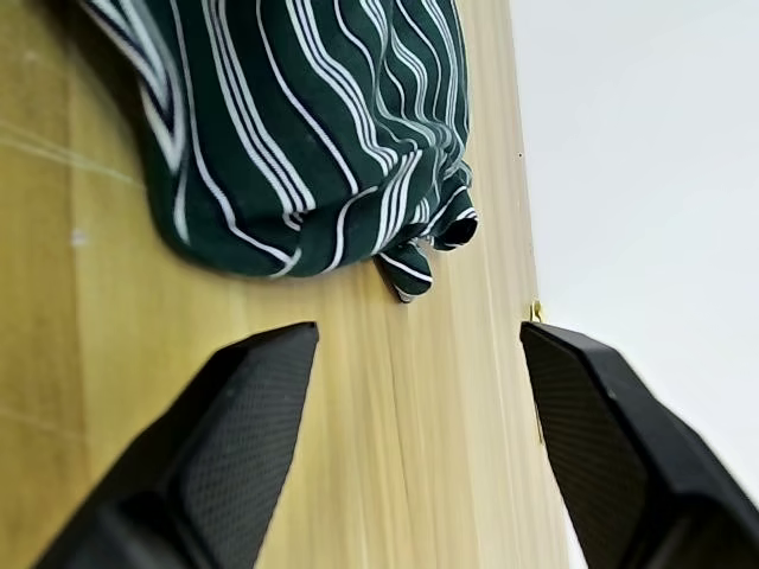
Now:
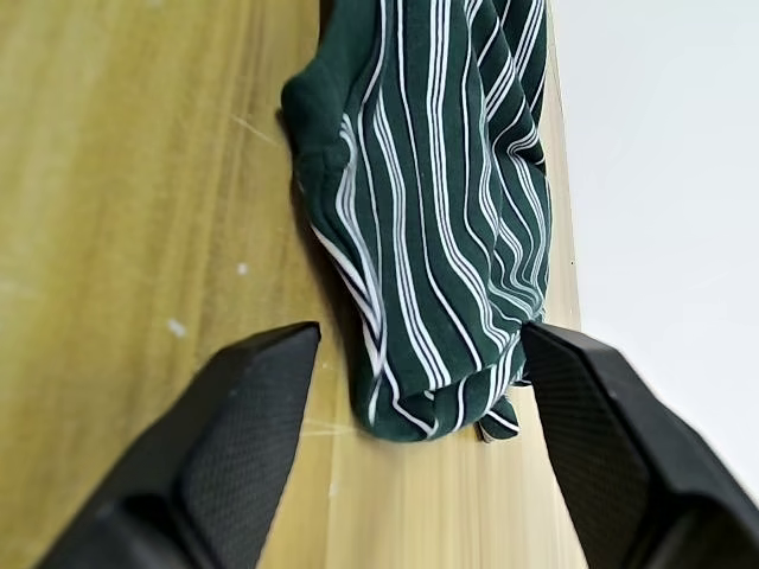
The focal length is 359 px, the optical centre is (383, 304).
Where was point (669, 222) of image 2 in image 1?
[593, 93]
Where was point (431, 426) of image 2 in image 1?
[289, 254]
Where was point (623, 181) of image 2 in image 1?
[548, 51]
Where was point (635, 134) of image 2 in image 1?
out of view
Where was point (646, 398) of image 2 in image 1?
on the gripper
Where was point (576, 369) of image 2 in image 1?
on the gripper
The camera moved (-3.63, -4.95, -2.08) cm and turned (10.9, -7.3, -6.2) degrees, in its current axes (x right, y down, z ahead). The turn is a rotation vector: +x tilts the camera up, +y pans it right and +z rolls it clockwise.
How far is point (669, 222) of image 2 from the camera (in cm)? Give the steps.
Match in image 1: (593, 93)
Lens distortion: small
With the camera's turn undone = (593, 93) rotated by (-10.9, 7.3, 6.2) degrees = (657, 188)
Shift in y = 188 - 222 = -34 px
Pixels from centre = 188 - 304 = -116 px
Depth = (focal length · move down - pixels from centre · move ahead) / shift = (359 · (-4.95) - (-116) · (-2.08)) / (-34) = (-1777.05 - 241.28) / (-34) = -2018.33 / (-34) = 59.4 cm
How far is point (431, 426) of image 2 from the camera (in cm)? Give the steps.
Match in image 1: (289, 254)
Lens distortion: small
With the camera's turn undone = (289, 254) rotated by (-10.9, 7.3, 6.2) degrees = (339, 316)
Shift in y = 316 - 426 = -110 px
Pixels from centre = 316 - 304 = 12 px
Depth = (focal length · move down - pixels from centre · move ahead) / shift = (359 · (-4.95) - 12 · (-2.08)) / (-110) = (-1777.05 - (-24.96)) / (-110) = -1752.09 / (-110) = 15.9 cm
